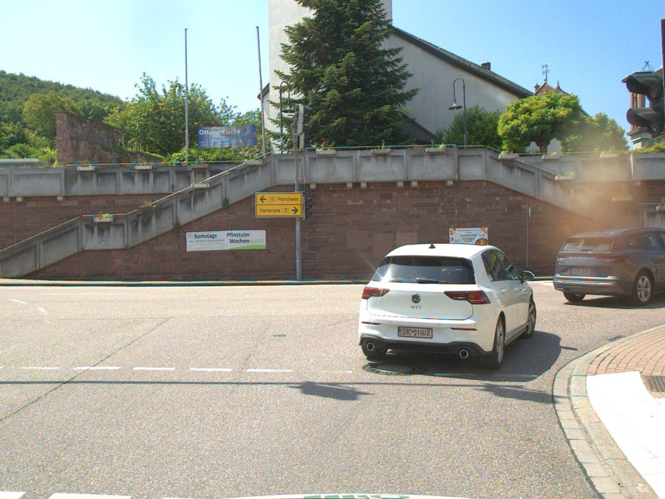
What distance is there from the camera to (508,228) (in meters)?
29.8

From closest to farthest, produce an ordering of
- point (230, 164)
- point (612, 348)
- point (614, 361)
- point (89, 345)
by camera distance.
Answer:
point (614, 361) < point (612, 348) < point (89, 345) < point (230, 164)

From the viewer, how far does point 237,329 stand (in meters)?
11.3

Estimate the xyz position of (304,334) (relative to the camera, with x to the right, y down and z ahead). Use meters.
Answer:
(-0.45, 1.29, 10.70)

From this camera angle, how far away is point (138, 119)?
157 ft

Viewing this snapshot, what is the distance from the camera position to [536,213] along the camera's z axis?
29844 millimetres

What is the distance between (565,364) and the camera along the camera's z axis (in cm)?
850

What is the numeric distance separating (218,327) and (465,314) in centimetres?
525

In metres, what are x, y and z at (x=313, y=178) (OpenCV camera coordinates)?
(-0.83, -2.93, 28.91)

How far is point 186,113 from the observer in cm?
4943

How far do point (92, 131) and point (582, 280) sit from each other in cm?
3289

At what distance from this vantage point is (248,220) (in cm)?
2917

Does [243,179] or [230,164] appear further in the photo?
[230,164]

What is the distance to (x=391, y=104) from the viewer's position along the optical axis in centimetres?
3680

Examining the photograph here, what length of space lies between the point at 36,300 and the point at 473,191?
62.1ft

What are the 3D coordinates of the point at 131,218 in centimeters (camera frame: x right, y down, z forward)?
(-878, -127, 2924)

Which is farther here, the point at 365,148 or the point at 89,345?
the point at 365,148

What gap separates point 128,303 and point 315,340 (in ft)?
25.6

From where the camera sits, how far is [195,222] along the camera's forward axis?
29419 mm

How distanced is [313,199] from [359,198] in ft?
6.77

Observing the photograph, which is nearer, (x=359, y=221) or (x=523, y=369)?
(x=523, y=369)

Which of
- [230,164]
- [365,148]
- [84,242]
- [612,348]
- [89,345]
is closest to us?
[612,348]

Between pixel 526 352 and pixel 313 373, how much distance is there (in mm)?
3194
